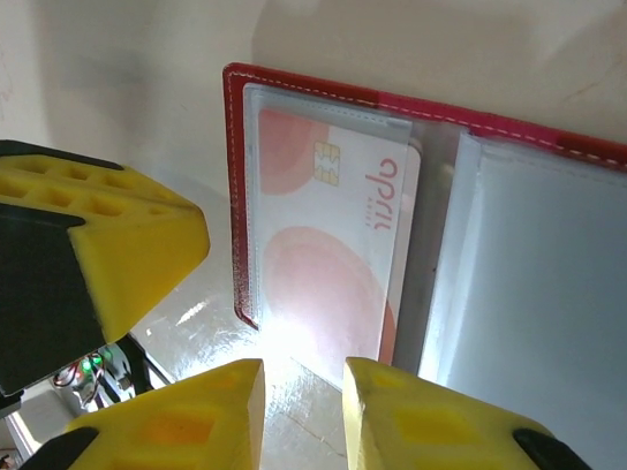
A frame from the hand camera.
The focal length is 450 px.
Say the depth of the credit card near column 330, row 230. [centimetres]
13.1
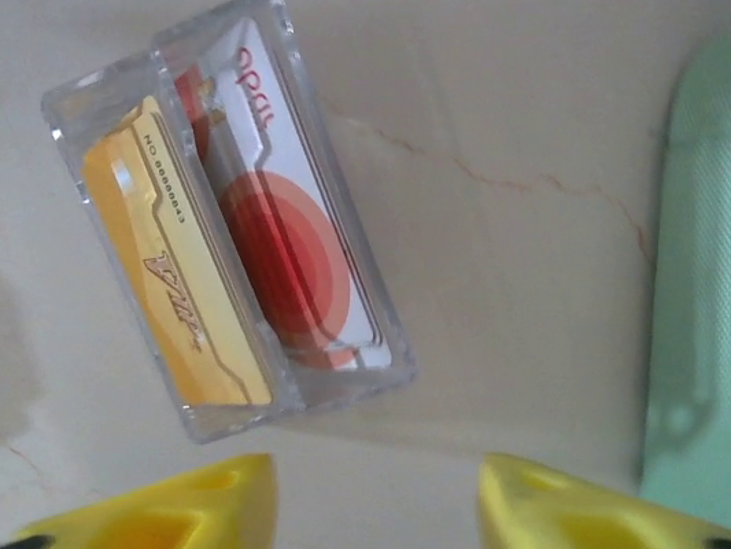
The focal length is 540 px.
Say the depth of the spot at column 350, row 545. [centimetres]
20.9
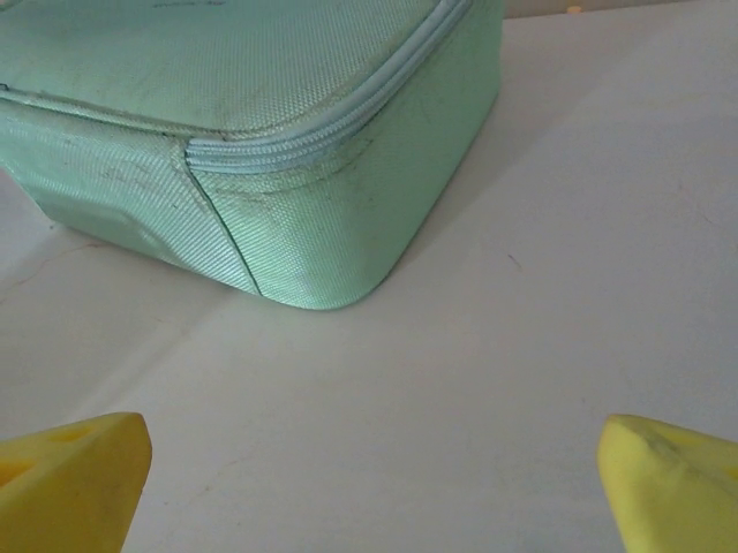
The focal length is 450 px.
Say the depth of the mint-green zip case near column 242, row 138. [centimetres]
14.8
